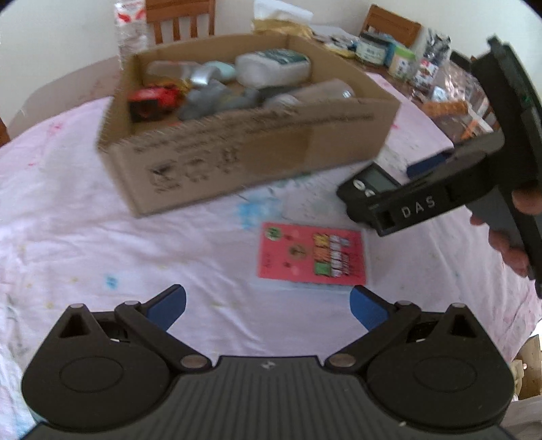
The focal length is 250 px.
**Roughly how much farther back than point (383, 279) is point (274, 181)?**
Approximately 0.044 metres.

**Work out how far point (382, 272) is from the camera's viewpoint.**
The depth is 0.182 metres.

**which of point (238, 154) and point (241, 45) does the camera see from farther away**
It's point (241, 45).

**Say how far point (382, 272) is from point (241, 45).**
It's about 0.355 metres.

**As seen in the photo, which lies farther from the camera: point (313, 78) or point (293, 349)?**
Point (313, 78), it's more distant.

